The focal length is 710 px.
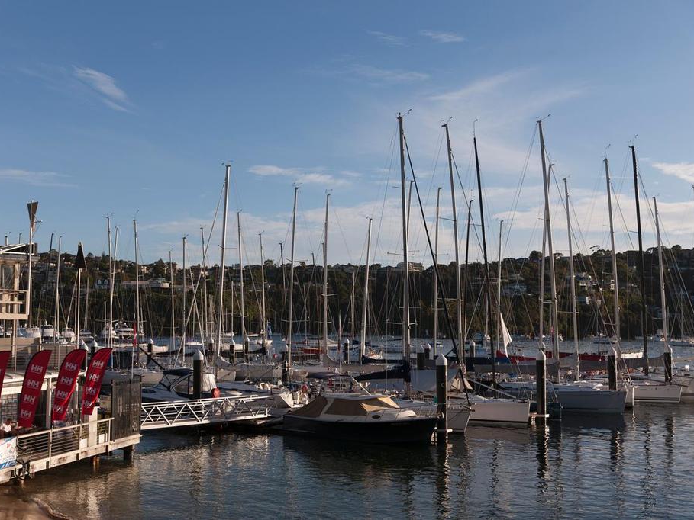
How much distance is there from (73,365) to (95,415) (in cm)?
275

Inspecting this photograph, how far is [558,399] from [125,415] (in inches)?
1187

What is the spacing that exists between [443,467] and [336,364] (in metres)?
34.6

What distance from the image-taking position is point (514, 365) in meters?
60.2

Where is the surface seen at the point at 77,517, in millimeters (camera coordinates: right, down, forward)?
(-8334, 7969, 21839)

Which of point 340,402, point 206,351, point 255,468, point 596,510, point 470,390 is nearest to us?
point 596,510

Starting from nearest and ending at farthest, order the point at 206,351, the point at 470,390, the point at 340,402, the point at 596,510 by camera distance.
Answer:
the point at 596,510, the point at 340,402, the point at 470,390, the point at 206,351

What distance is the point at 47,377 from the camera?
1084 inches

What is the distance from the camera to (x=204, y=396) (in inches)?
1668

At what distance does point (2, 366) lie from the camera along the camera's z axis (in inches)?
887

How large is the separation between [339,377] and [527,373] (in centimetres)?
1822

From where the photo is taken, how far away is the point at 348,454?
111 ft

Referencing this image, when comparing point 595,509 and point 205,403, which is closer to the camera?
point 595,509

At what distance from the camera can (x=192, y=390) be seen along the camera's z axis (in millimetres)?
45673

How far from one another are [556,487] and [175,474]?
15.2 meters

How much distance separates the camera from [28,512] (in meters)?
21.0

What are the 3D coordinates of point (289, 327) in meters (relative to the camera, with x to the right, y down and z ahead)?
(-4.62, 5.45, 57.24)

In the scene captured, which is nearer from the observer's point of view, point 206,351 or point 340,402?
point 340,402

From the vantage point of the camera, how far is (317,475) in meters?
29.8

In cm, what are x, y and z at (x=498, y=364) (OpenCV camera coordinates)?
(1262, 877, 5961)

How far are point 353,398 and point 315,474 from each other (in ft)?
24.2

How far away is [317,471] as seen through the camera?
100 feet

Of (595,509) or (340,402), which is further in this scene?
(340,402)
